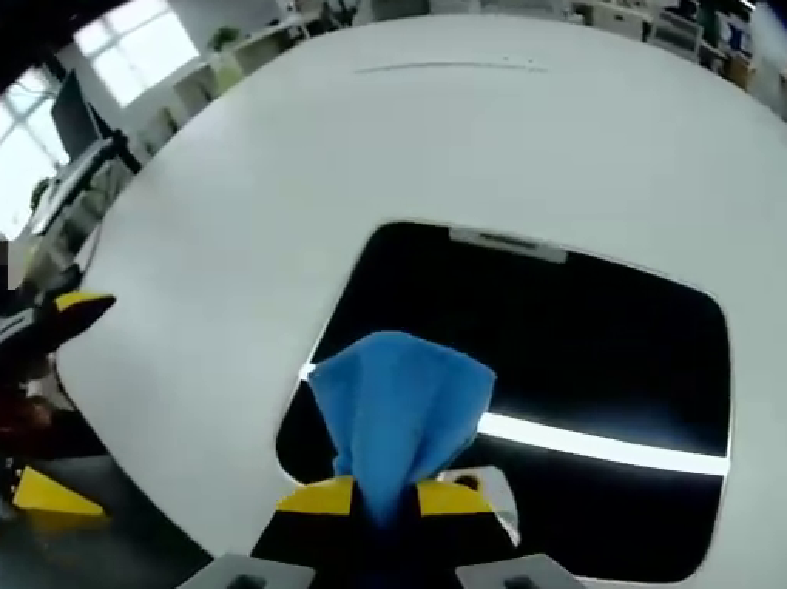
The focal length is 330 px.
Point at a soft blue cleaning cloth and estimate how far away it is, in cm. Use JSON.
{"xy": [403, 400], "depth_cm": 10.8}
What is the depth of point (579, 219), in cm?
16.7
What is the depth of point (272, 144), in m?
0.325
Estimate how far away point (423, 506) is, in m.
0.084
